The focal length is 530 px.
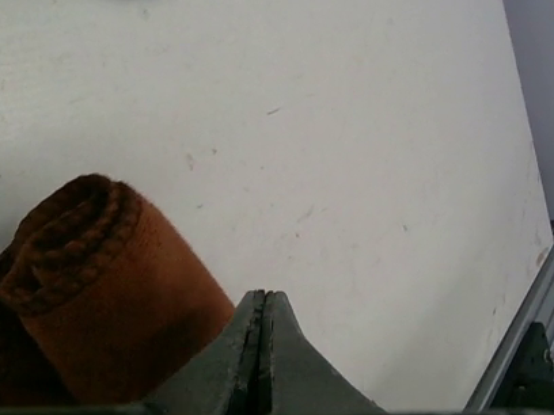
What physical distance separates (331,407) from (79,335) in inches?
3.37

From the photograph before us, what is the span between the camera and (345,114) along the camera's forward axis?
1.075 feet

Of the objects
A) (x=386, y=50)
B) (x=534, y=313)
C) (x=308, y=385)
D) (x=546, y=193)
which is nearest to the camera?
(x=308, y=385)

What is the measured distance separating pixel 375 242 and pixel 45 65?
0.22 meters

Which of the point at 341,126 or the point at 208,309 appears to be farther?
the point at 341,126

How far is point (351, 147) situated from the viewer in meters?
0.33

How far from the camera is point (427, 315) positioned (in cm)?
38.3

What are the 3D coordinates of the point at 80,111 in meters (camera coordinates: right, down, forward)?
(-0.074, -0.036, 0.203)

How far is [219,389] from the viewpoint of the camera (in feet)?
0.27

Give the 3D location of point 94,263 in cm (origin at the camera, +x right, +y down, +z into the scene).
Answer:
(-4.6, 1.4, 13.5)

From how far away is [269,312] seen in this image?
123 millimetres

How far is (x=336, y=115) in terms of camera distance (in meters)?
0.32

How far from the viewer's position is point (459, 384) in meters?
0.41

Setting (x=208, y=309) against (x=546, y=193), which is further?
(x=546, y=193)

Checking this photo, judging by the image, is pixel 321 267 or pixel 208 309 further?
pixel 321 267

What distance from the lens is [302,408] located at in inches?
2.81

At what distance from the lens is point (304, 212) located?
11.54 inches

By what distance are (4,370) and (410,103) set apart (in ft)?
1.04

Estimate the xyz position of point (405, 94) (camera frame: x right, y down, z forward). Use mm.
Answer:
(94, -83, 383)

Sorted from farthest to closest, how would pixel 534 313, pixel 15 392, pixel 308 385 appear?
pixel 534 313 → pixel 15 392 → pixel 308 385

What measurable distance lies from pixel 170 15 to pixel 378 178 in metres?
0.17

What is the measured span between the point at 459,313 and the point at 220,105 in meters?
0.28

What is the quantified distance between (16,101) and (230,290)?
0.12 metres
